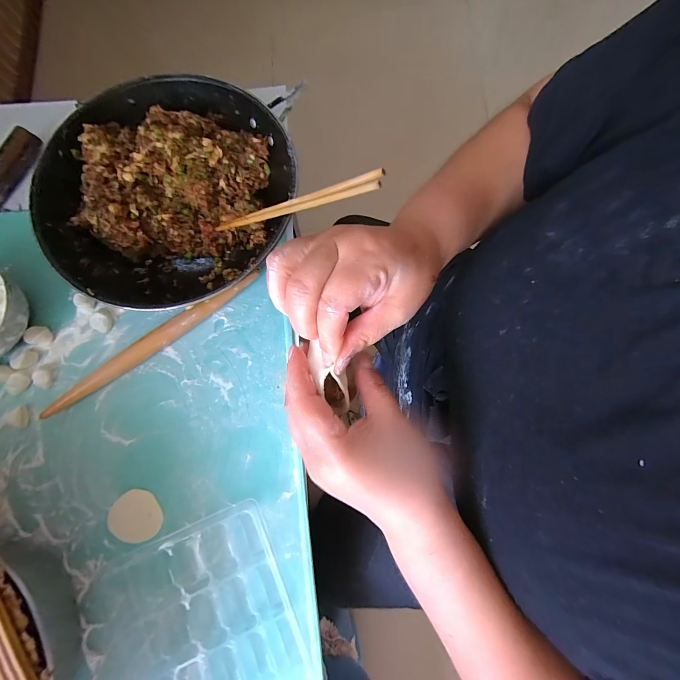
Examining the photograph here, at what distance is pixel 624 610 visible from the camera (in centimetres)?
13.2

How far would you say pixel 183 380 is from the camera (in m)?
0.42

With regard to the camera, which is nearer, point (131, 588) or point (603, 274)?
point (603, 274)

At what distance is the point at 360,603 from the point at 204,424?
1.177ft

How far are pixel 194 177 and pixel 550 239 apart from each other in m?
0.41

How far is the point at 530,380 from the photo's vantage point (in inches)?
7.07

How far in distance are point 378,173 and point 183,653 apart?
556 millimetres

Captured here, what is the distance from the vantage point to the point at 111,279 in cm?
40.7

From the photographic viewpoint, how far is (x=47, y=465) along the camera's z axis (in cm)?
40.5

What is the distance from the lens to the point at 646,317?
5.67 inches

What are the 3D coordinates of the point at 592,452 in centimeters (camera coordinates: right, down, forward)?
(12.3, 5.5, 14.9)

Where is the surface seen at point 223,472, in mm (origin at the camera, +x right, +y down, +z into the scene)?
(-149, 171, 399)

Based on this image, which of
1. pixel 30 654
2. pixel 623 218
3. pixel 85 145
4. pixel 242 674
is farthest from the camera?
pixel 85 145

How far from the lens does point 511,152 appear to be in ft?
0.84

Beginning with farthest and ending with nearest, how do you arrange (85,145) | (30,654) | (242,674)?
(85,145) → (242,674) → (30,654)

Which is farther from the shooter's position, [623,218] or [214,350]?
[214,350]

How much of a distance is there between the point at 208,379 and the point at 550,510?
1.288 ft

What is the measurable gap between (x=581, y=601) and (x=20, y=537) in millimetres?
578

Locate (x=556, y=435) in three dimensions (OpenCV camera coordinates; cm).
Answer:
(11.5, 5.1, 16.3)

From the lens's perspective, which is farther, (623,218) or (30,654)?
(30,654)

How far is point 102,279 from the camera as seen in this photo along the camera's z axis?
0.40m

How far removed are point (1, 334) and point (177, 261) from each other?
8.70 inches

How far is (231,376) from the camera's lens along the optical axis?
1.391 feet
